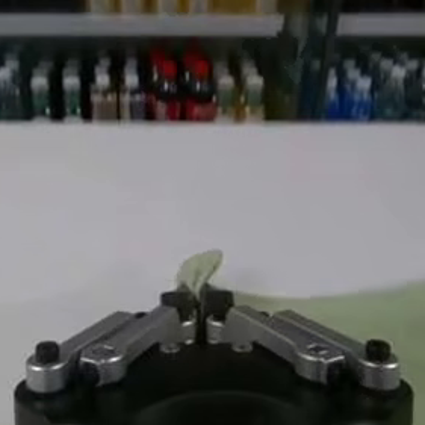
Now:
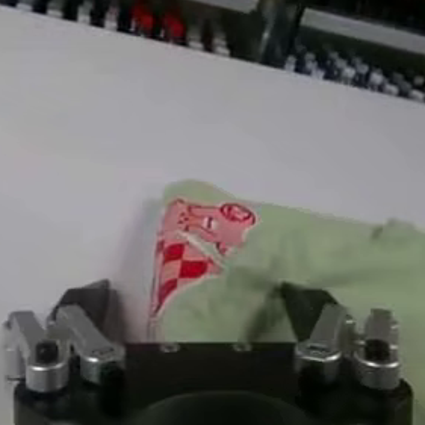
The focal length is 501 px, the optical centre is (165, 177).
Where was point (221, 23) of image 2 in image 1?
[248, 49]
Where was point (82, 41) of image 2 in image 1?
[107, 148]
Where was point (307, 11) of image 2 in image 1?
[341, 19]
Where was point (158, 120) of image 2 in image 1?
[226, 254]
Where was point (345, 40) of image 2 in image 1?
[387, 39]
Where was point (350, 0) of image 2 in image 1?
out of view
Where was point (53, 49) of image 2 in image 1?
[74, 171]
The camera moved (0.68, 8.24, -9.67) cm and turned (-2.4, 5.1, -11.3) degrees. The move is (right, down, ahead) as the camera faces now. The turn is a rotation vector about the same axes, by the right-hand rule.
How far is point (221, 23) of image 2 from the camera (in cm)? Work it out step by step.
In image 1: (248, 49)
Lens distortion: small
Without the rotation = (248, 49) rotated by (2.4, -5.1, 11.3) degrees = (229, 43)
Shift in y = 43 − 23 = 20 px
Pixels from centre = 43 − 177 = -134 px
Depth = (focal length × move down − pixels from centre × move ahead) ÷ shift = (501 × 8.24 − (-134) × (-9.67)) ÷ 20 = (4128.24 − 1295.78) ÷ 20 = 2832.46 ÷ 20 = 141.6 cm
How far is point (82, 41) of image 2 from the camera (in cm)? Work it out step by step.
In image 1: (107, 148)
Lens distortion: small
Without the rotation = (107, 148) rotated by (2.4, -5.1, 11.3) degrees = (70, 111)
Shift in y = 111 − 41 = 70 px
Pixels from centre = 111 − 177 = -66 px
Depth = (focal length × move down − pixels from centre × move ahead) ÷ shift = (501 × 8.24 − (-66) × (-9.67)) ÷ 70 = (4128.24 − 638.22) ÷ 70 = 3490.02 ÷ 70 = 49.9 cm
